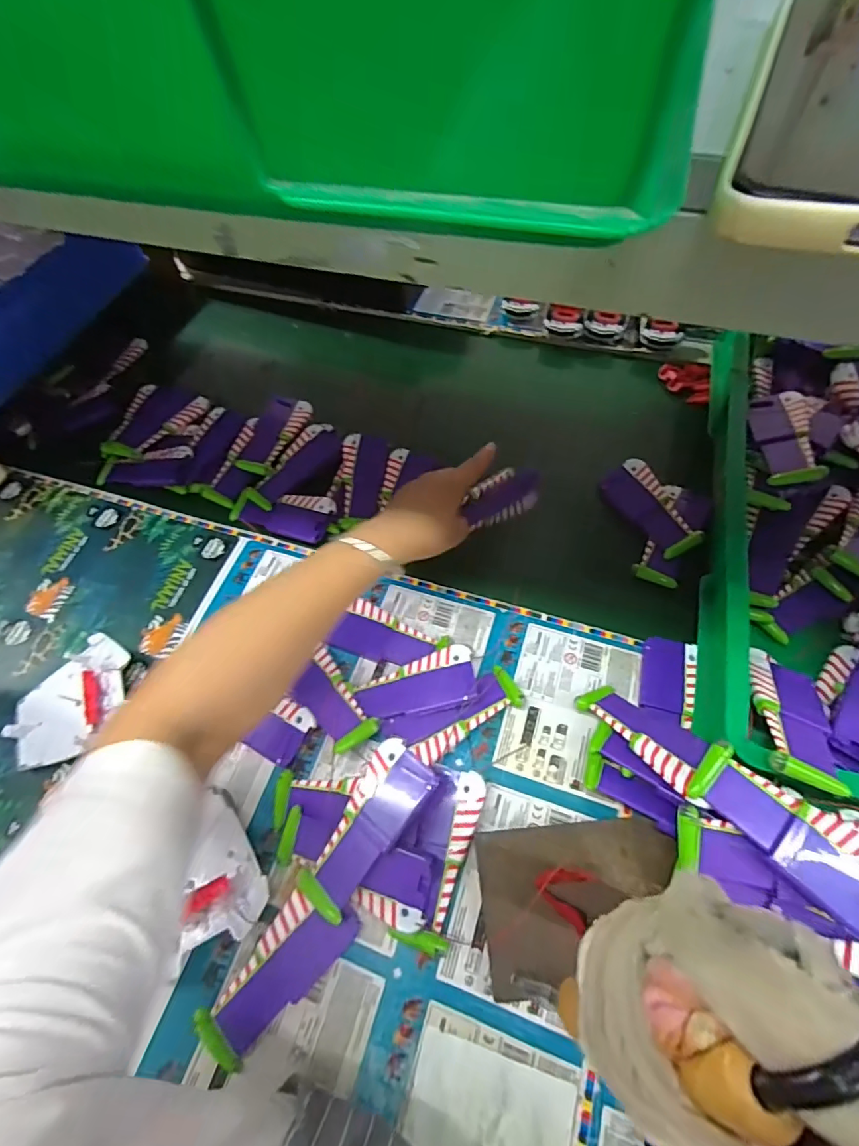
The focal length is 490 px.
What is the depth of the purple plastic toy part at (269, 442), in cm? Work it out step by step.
Opposite edges: (298, 400), (246, 472)
True size ≈ 10.6 cm
Size in the image = sqrt((298 - 246)^2 + (472 - 400)^2) = 89 px
Distance from the camera = focal length * true size / size in the image = 490 * 10.6 / 89 = 58.4 cm
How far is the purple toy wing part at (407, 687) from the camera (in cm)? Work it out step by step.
Opposite edges: (363, 714), (473, 665)
True size ≈ 10.5 cm
Size in the image = sqrt((473 - 363)^2 + (714 - 665)^2) = 120 px
Distance from the camera = focal length * true size / size in the image = 490 * 10.5 / 120 = 42.9 cm
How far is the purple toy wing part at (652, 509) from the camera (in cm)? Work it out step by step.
Opposite edges: (616, 470), (686, 552)
True size ≈ 11.3 cm
Size in the image = sqrt((686 - 616)^2 + (552 - 470)^2) = 108 px
Distance from the camera = focal length * true size / size in the image = 490 * 11.3 / 108 = 51.3 cm
